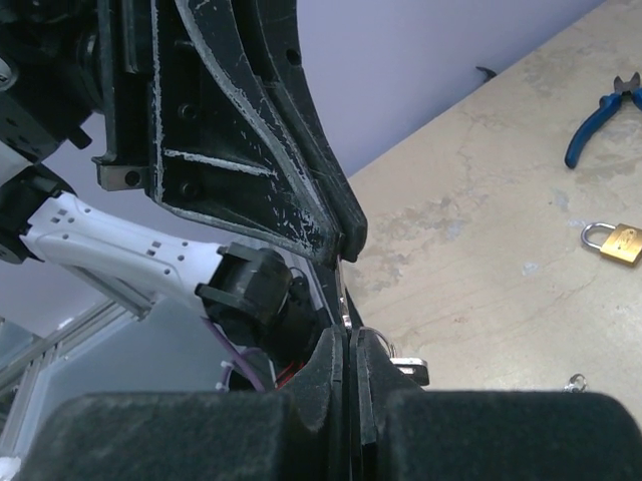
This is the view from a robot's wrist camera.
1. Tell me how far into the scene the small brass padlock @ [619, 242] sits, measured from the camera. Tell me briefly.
Roughly 37.5 cm.
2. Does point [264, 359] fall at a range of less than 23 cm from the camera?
no
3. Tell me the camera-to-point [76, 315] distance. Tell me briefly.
Close to 96.5 cm.
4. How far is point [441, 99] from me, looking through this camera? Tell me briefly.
70.8 cm from the camera.
